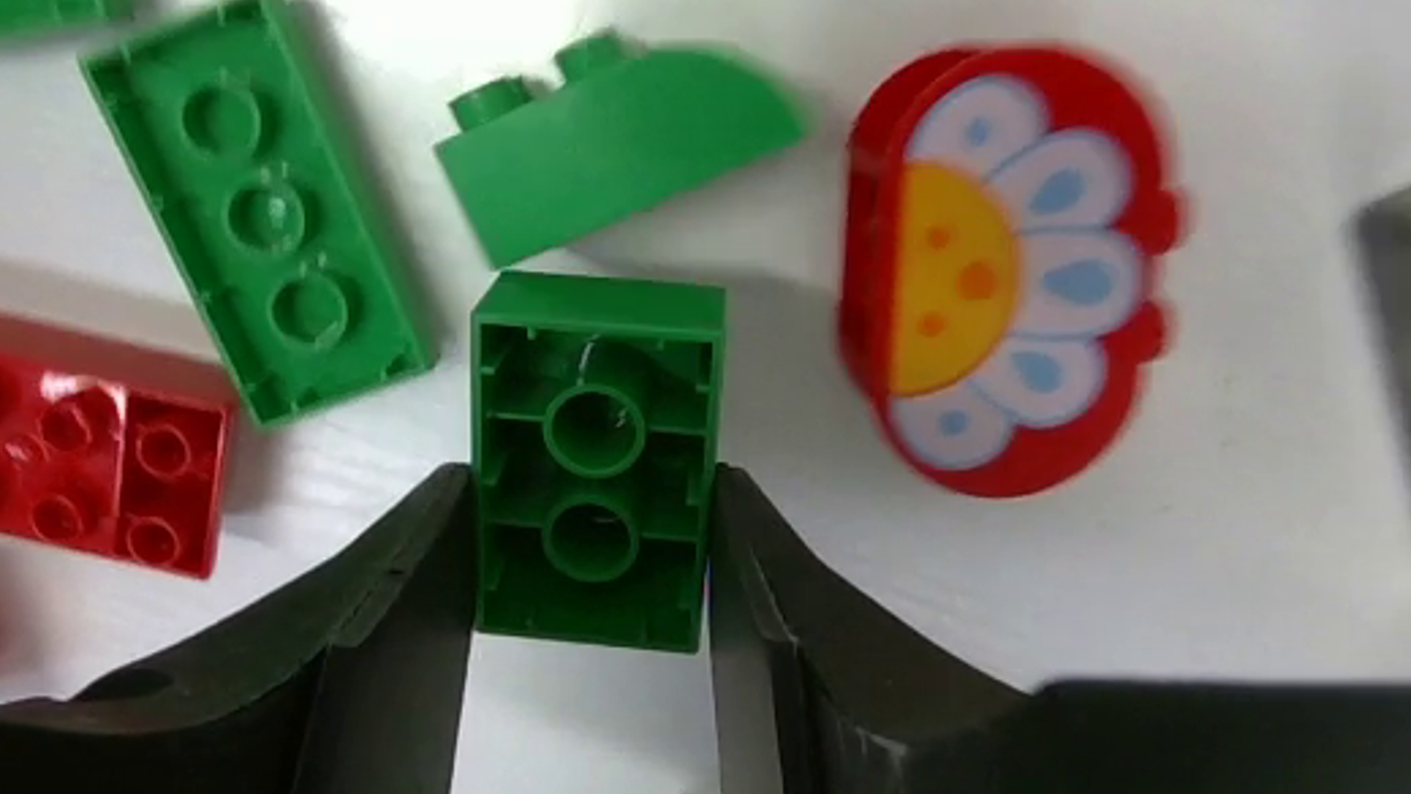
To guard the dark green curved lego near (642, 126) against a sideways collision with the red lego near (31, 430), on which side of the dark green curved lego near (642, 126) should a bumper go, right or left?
left
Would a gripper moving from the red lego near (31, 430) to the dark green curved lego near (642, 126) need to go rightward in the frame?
yes
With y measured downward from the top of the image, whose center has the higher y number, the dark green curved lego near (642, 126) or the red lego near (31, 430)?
the red lego
